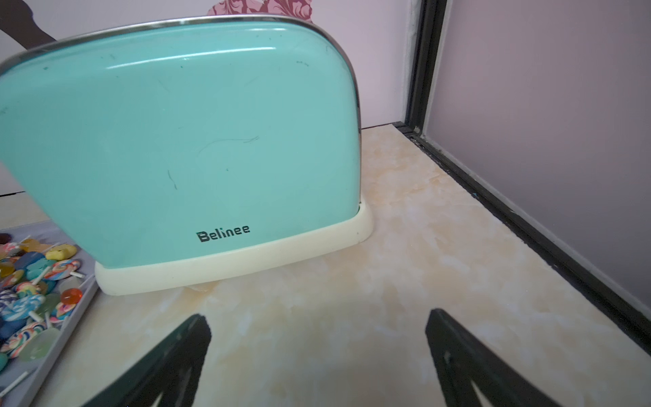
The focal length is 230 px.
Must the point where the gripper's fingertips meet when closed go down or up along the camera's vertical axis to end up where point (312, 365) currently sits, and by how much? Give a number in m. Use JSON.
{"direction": "down", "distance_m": 0.068}

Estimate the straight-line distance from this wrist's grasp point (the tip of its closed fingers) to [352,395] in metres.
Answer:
0.10

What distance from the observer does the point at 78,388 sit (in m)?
0.17

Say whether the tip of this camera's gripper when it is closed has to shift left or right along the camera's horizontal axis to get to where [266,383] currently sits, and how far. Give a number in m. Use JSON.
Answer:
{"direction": "left", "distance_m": 0.039}

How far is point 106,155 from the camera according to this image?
0.15 metres

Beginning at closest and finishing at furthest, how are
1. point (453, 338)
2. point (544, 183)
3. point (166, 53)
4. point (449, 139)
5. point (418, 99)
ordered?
1. point (453, 338)
2. point (166, 53)
3. point (544, 183)
4. point (449, 139)
5. point (418, 99)

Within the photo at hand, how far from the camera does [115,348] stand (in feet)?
0.64

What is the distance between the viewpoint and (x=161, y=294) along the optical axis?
22.9cm

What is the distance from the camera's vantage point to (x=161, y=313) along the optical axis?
214 mm

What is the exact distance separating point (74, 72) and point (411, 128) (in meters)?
0.53

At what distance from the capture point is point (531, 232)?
26.3 cm

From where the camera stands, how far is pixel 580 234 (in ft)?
0.81

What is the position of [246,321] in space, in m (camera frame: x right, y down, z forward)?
(-0.063, 0.102, 0.201)

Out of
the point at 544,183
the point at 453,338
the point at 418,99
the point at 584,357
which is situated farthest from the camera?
the point at 418,99

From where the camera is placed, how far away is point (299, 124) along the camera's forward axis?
0.537 feet

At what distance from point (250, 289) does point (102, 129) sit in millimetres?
164

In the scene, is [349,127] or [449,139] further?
[449,139]

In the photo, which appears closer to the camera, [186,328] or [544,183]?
[186,328]

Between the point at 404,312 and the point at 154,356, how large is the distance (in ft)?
0.60

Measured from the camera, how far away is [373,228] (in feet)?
0.86

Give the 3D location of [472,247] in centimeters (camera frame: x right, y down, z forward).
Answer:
(16.3, 4.9, 24.0)

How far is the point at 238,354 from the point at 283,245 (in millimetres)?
90

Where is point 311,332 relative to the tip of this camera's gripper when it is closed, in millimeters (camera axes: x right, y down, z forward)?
(-6, 55, 95)

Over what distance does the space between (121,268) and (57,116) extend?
131 millimetres

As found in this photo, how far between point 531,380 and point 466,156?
1.070 ft

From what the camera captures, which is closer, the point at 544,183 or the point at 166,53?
the point at 166,53

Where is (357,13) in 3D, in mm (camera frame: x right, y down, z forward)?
(71, -311, 413)
